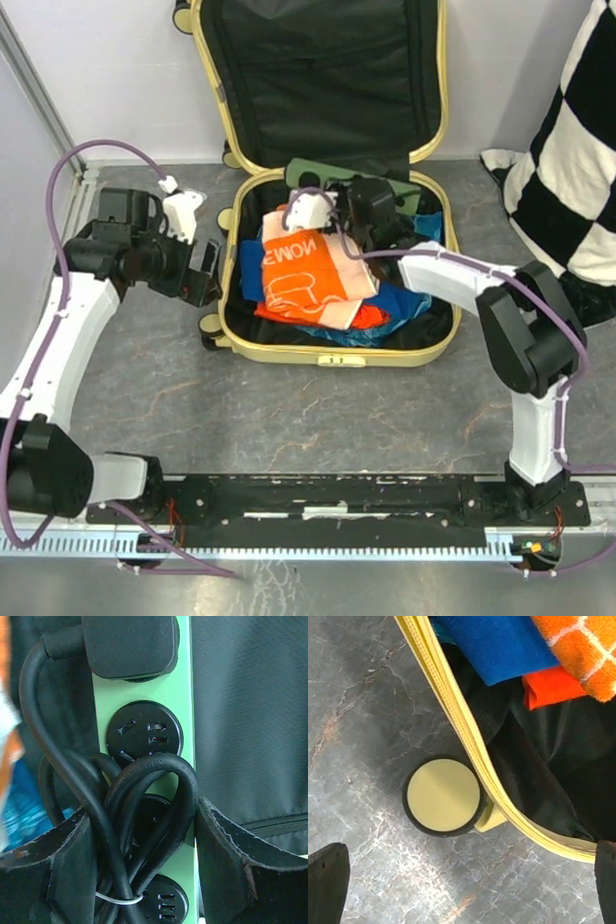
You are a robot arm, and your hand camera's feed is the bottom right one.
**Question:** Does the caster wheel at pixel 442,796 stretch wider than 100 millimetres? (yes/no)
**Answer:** no

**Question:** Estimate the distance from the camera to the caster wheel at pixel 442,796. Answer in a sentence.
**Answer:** It's 272 millimetres away.

